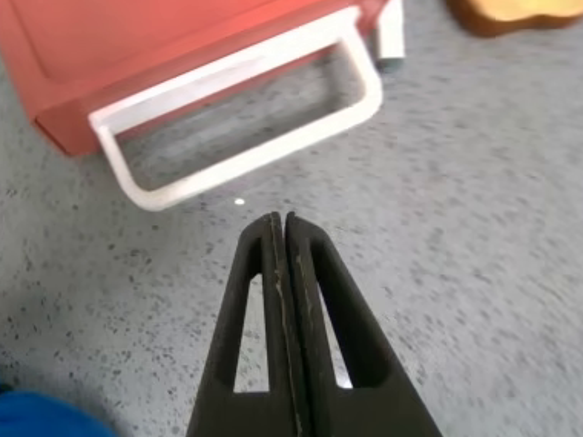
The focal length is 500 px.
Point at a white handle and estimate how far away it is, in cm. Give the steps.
Location: (333, 31)
Edge pixels: (112, 167), (369, 57)
Size in the image = sqrt((369 - 112)**2 + (167 - 57)**2) = 280 px
Actual size ~ 14.9 cm
Distance from the camera = focal length * actual size / size in the image = 500 * 14.9 / 280 = 26.6 cm
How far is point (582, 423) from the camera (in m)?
0.309
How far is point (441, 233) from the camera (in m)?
0.309
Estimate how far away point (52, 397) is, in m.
0.267
